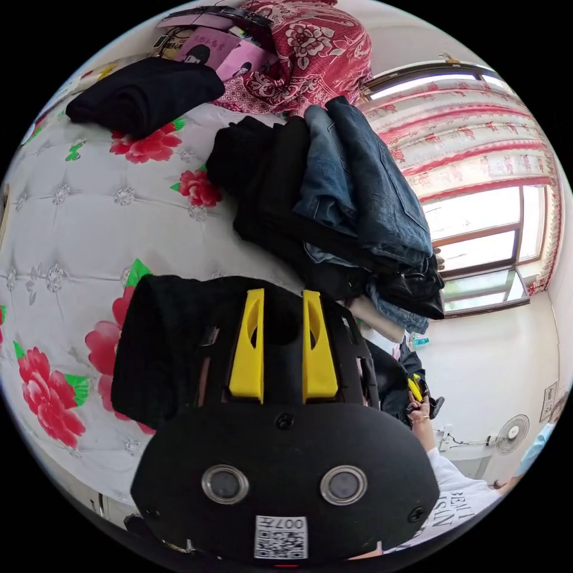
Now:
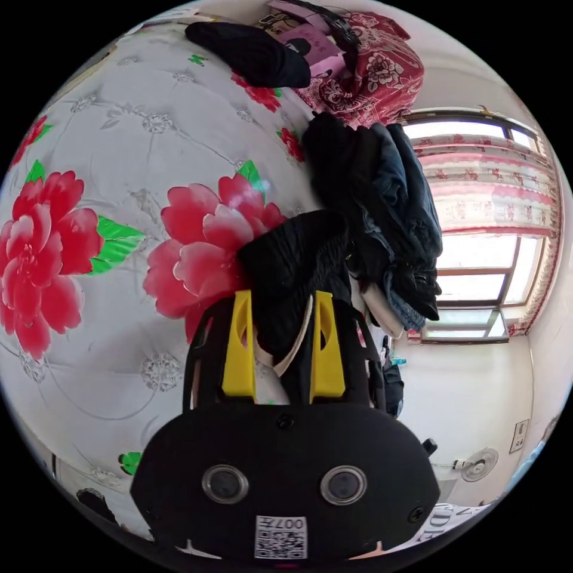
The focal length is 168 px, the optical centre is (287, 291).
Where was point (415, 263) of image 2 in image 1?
[399, 270]
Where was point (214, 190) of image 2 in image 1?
[112, 320]
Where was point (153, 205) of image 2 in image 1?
[82, 356]
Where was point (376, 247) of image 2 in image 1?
[340, 270]
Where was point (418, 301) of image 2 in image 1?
[416, 304]
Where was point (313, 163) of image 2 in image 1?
[233, 197]
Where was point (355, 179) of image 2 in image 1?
[267, 214]
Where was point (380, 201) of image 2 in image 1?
[316, 226]
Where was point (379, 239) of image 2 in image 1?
[339, 263]
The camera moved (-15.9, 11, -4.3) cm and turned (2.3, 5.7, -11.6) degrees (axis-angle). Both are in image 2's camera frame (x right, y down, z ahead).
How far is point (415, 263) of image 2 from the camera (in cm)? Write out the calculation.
Same point in image 1: (399, 270)
Lens distortion: too large to triangulate
Depth by eye ≈ 47.3 cm
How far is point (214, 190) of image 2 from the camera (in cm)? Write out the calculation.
Same point in image 1: (112, 320)
Lens distortion: too large to triangulate
Depth by eye ≈ 16.2 cm
